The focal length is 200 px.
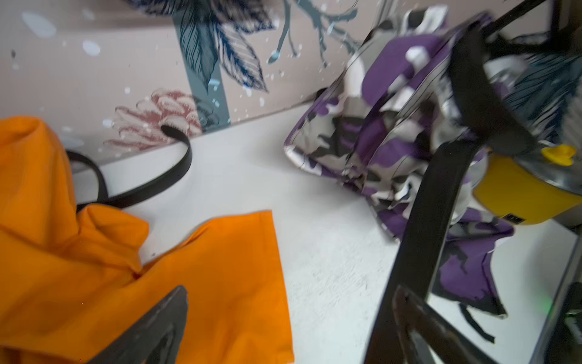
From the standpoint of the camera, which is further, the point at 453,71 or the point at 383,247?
the point at 383,247

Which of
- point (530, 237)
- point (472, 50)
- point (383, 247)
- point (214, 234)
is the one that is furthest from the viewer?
point (530, 237)

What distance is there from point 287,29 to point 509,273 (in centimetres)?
72.8

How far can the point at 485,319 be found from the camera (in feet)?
1.10

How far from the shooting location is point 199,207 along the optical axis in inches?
16.43

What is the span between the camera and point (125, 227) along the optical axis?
332 millimetres

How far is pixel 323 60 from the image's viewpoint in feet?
2.31

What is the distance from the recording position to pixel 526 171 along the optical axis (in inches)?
15.90

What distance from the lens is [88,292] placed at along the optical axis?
0.25 m

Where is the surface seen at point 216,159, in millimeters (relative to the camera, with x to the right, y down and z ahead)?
(-181, -44, 509)

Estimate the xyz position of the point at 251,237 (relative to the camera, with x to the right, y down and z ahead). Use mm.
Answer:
(-70, 103, 377)

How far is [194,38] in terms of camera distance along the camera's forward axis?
0.46 meters

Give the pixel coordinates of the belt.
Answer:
(422,227)

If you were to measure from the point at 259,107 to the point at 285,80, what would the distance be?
0.394 ft

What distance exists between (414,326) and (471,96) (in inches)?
8.89

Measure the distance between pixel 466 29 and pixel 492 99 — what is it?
7.9 centimetres

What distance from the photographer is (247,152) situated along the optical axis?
1.754 feet

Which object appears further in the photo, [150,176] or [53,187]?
[150,176]
